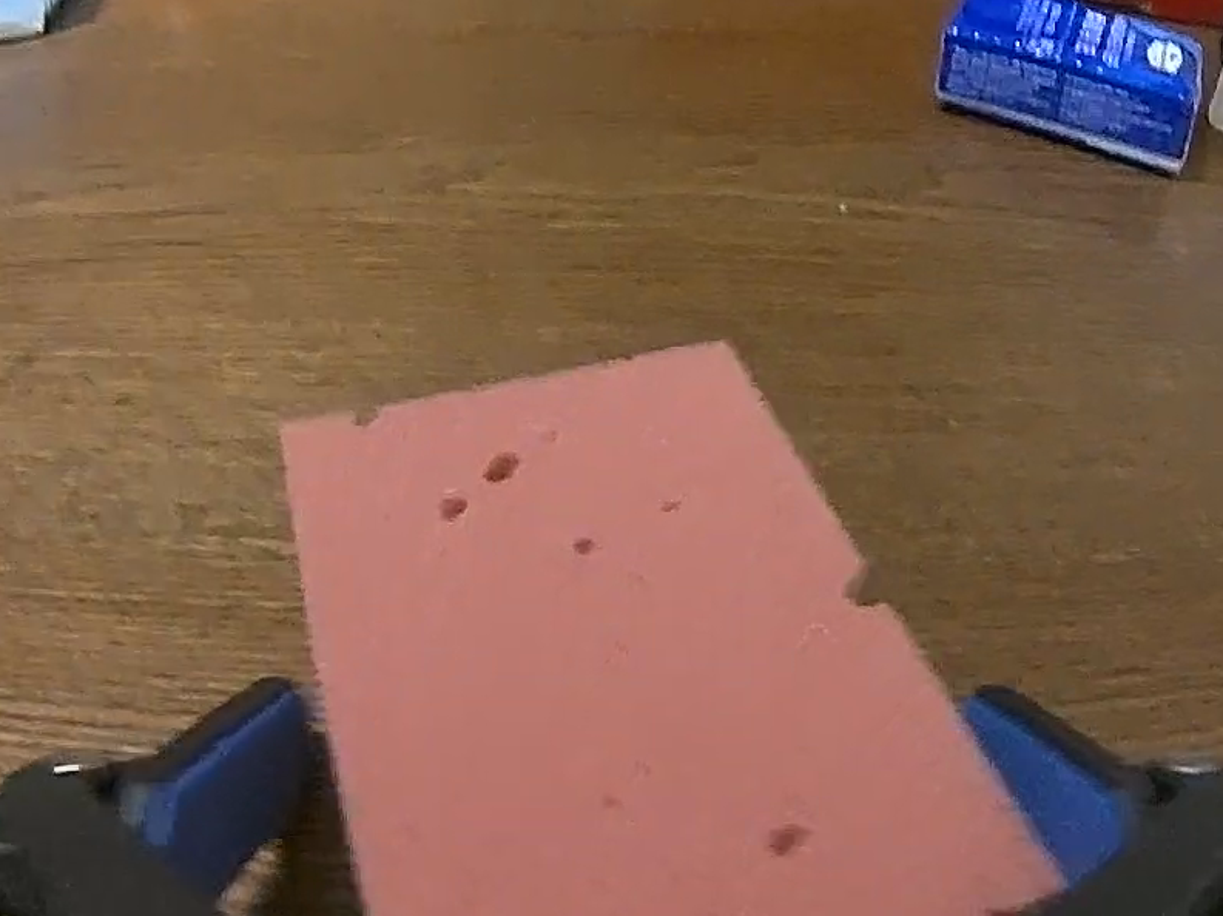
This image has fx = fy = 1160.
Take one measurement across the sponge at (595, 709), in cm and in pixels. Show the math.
Real size: about 6.8 cm
Endpoints: (334, 760), (916, 647)
Size in pixels = sqrt((916 - 334)^2 + (760 - 647)^2) = 593 px
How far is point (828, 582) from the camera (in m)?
0.140
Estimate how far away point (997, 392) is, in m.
0.224
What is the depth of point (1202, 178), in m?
0.299
